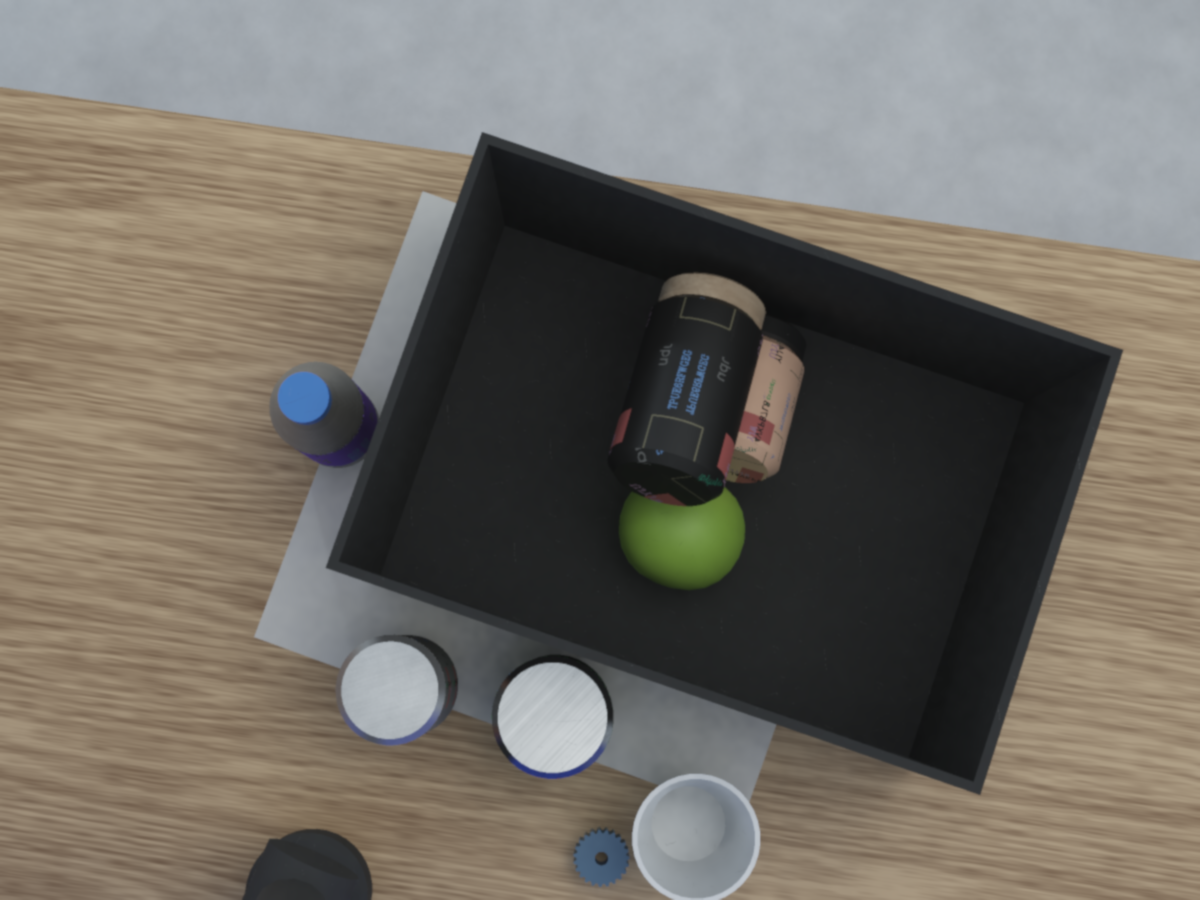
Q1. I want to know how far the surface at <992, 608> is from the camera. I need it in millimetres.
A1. 1170 mm

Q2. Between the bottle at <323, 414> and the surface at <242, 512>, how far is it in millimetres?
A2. 179 mm

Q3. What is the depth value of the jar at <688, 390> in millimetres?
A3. 1135 mm

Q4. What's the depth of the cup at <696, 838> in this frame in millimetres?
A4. 1269 mm

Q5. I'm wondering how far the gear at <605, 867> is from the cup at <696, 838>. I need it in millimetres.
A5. 64 mm

